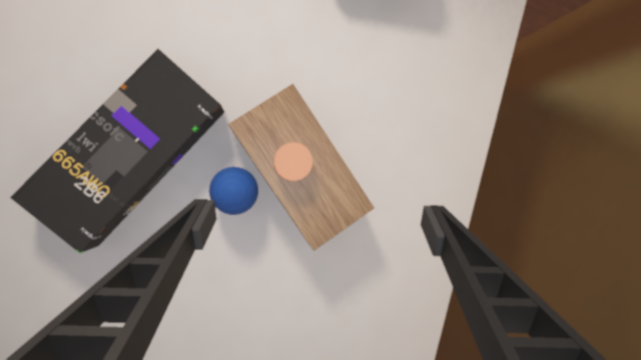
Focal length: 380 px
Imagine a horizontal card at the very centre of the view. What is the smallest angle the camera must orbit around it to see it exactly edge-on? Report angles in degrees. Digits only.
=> 81
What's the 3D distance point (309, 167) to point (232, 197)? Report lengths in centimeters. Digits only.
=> 9
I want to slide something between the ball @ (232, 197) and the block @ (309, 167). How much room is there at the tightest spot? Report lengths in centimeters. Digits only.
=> 1
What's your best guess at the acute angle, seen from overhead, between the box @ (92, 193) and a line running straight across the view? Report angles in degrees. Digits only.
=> 48
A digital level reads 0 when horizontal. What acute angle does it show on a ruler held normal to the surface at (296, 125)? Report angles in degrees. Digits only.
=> 90
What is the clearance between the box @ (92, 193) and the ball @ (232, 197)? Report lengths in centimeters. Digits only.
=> 5
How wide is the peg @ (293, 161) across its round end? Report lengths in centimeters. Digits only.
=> 4
